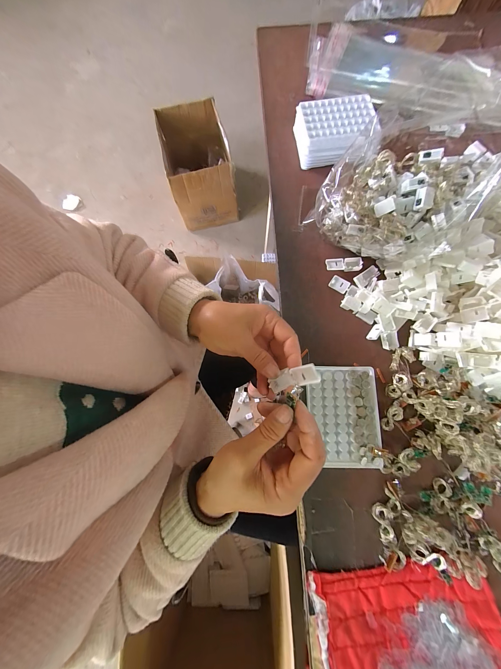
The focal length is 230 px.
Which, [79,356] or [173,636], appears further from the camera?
[173,636]

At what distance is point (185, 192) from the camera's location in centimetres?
100.4

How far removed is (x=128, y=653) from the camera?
26.00 inches

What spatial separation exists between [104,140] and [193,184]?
0.850 m

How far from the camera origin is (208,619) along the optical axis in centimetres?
75.6

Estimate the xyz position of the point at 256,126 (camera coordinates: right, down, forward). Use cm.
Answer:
(3.7, -129.3, 145.1)

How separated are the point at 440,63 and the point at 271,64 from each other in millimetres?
323

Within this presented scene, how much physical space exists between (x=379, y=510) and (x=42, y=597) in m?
0.342

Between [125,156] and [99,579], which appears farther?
[125,156]

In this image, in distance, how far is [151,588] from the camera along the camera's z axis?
230 millimetres

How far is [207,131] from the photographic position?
3.444ft

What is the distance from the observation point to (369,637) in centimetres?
27.6

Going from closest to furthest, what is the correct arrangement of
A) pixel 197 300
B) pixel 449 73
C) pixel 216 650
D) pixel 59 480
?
1. pixel 59 480
2. pixel 197 300
3. pixel 449 73
4. pixel 216 650

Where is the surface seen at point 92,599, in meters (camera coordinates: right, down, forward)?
(-0.104, 0.174, 0.154)

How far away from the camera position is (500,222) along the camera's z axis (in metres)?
0.360

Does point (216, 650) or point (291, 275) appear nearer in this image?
point (291, 275)

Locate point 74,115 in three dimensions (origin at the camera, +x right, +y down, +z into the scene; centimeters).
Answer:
(-103.4, -128.6, 136.9)

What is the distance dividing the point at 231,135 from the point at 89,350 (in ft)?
6.202

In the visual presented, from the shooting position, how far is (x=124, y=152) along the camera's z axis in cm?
131.4

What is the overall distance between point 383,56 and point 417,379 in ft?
2.000

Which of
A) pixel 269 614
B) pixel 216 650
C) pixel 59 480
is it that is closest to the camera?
pixel 59 480

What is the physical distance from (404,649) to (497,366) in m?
0.355

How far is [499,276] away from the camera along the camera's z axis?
0.294 m
